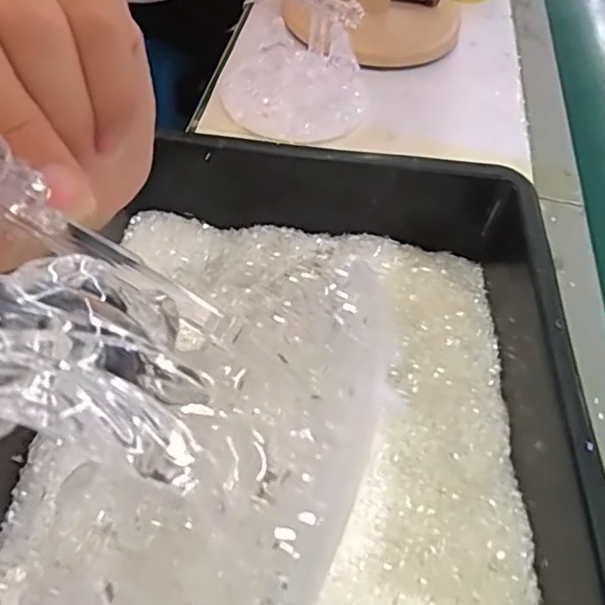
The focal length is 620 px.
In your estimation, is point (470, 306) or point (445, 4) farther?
point (445, 4)

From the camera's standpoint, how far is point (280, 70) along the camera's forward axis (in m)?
0.550

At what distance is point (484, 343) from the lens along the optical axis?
0.387 metres

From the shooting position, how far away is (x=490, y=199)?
1.303 feet

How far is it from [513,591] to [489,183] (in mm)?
221

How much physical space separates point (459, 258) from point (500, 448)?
0.439 feet

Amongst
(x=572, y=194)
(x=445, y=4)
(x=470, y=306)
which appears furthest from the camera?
(x=445, y=4)

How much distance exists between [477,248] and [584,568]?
201 millimetres

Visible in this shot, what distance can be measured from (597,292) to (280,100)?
0.299 m

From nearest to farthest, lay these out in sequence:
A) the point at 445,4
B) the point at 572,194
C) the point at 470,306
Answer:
1. the point at 470,306
2. the point at 572,194
3. the point at 445,4

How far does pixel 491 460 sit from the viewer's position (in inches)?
13.91

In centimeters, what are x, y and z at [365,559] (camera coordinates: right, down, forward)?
(3.1, 11.9, 32.2)

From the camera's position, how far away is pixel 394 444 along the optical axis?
35.8 cm

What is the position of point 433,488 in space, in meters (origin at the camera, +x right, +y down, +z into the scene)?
(0.070, 0.094, 0.345)

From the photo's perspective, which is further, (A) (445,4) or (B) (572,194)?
(A) (445,4)

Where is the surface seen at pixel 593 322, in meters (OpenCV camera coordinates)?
(0.209, 0.012, 0.446)

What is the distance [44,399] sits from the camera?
131 millimetres

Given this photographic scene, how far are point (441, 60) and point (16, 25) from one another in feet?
1.781

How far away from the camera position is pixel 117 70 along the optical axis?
0.162 metres

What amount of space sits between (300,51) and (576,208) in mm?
296

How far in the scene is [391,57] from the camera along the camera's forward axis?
1.944 ft

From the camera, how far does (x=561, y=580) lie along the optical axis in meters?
0.307
